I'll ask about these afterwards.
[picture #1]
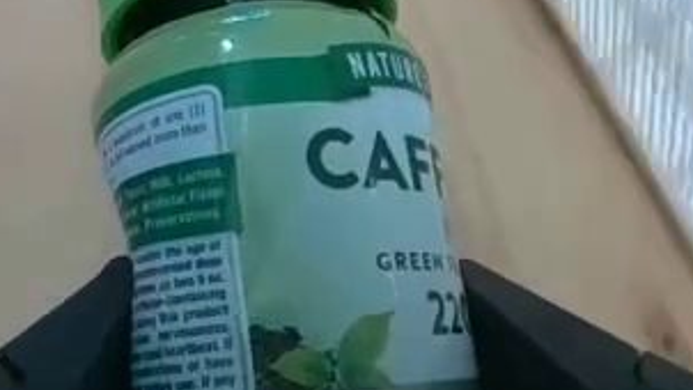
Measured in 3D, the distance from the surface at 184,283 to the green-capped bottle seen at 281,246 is 1.2 centimeters.
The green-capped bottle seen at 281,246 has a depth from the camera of 8.2 centimeters.
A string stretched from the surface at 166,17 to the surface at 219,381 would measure 4.9 centimeters.
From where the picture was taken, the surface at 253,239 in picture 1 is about 8.2 centimeters away.
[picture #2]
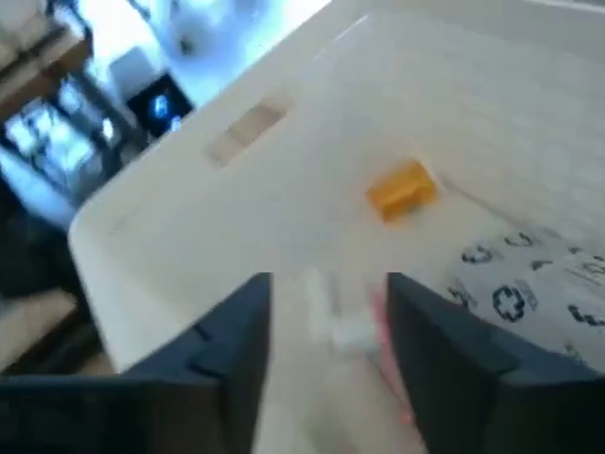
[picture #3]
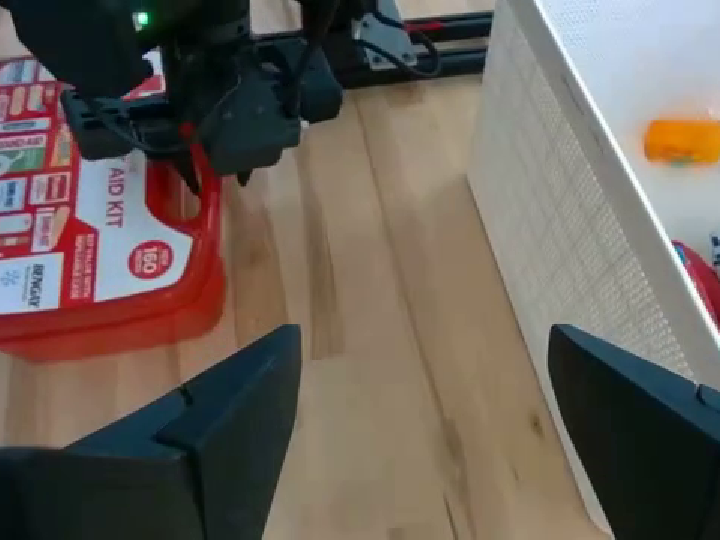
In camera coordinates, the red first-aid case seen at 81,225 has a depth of 33.8 centimeters.
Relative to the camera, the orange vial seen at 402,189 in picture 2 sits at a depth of 40.9 centimeters.
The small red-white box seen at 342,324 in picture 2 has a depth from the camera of 36.7 centimeters.
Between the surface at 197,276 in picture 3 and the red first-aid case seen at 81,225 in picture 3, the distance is 8.7 centimeters.
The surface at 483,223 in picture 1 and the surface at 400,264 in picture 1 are 7.0 centimeters apart.
